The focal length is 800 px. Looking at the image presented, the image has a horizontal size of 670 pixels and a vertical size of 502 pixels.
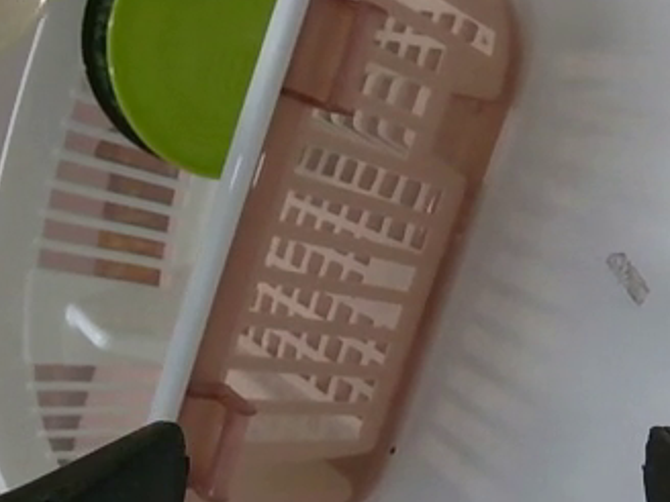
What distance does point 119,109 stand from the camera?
1.781ft

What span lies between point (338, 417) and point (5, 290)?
290 mm

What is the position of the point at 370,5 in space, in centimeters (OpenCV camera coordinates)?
(1.5, -9.8, 33.5)

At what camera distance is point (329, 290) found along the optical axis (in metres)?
0.398

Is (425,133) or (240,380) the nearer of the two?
(240,380)

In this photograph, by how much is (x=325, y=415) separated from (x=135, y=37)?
24.9 centimetres

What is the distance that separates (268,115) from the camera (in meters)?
0.340

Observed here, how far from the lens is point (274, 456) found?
1.315ft

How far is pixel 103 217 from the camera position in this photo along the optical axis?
2.093 feet

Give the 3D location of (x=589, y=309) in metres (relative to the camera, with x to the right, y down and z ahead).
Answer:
(0.125, 0.028, 0.382)

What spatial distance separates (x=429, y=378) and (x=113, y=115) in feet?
0.877

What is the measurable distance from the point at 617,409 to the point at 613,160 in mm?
124

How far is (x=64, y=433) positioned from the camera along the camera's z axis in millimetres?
549

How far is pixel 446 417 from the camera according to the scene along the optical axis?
0.442m

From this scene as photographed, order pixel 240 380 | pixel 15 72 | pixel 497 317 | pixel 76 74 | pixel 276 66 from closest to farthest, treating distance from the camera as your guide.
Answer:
pixel 276 66 < pixel 240 380 < pixel 497 317 < pixel 76 74 < pixel 15 72

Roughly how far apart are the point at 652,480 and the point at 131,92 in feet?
1.414

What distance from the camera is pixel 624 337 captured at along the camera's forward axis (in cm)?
36.4

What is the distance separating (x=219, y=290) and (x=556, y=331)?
0.552 ft

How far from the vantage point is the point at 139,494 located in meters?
0.129

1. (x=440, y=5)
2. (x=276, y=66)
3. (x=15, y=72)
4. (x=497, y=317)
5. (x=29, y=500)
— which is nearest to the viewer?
(x=29, y=500)

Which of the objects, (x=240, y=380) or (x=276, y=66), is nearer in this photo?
(x=276, y=66)

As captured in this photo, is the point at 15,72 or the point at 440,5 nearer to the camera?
the point at 440,5

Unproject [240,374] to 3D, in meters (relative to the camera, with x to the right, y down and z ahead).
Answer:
(-0.043, 0.057, 0.372)
